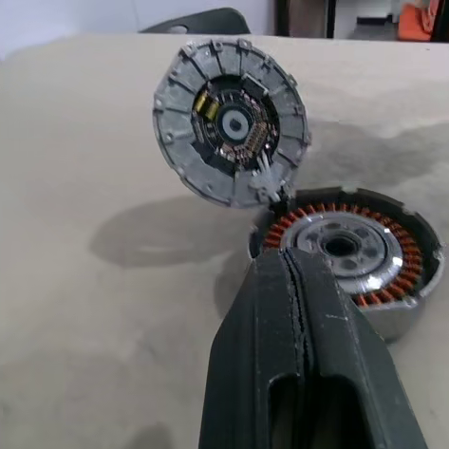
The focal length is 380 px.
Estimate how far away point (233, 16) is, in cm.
102.6
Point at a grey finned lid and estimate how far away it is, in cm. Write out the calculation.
Location: (200, 62)
Opposite edges: (162, 81), (299, 162)
Apparent span = sqrt((299 - 162)**2 + (162 - 81)**2) = 159 px
True span ~ 8.7 cm
Depth = focal length * true span / apparent span = 380 * 8.7 / 159 = 20.8 cm
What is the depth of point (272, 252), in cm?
8.9
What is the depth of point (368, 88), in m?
0.416
